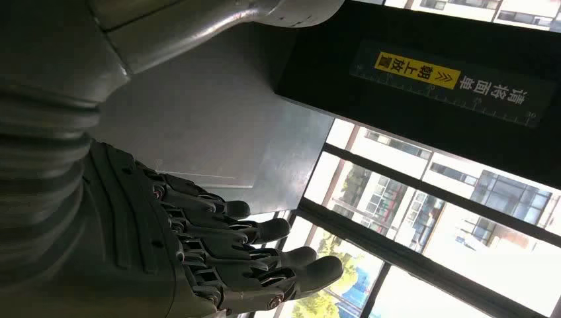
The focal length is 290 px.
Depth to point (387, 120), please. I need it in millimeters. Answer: 359
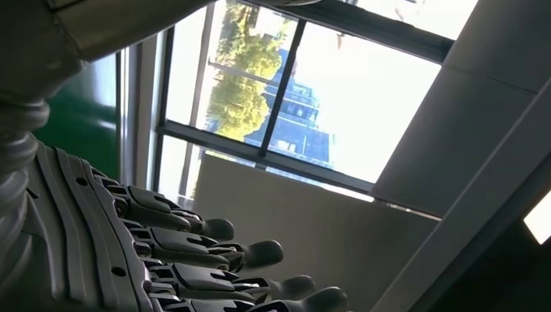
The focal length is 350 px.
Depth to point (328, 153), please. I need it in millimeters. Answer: 3075
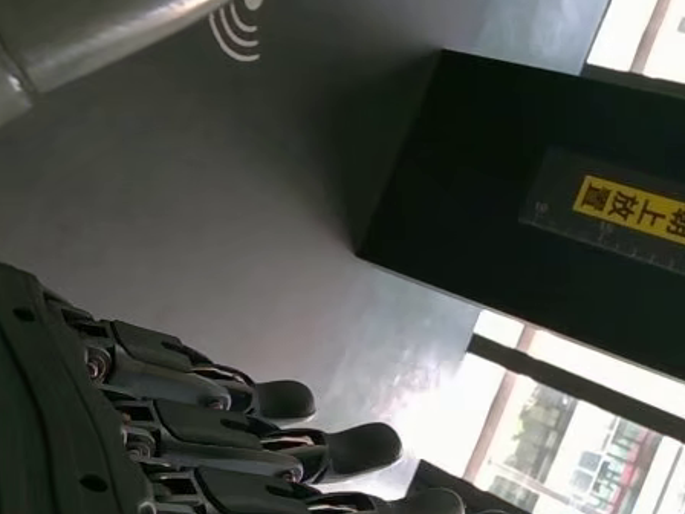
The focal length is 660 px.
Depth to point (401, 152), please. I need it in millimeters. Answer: 449
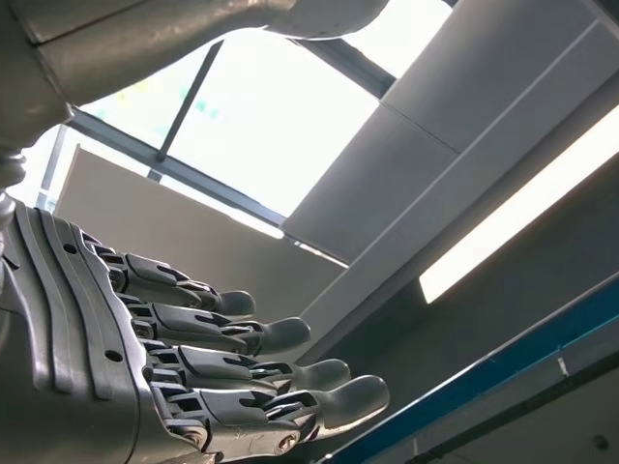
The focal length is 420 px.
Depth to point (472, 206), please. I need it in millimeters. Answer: 3183
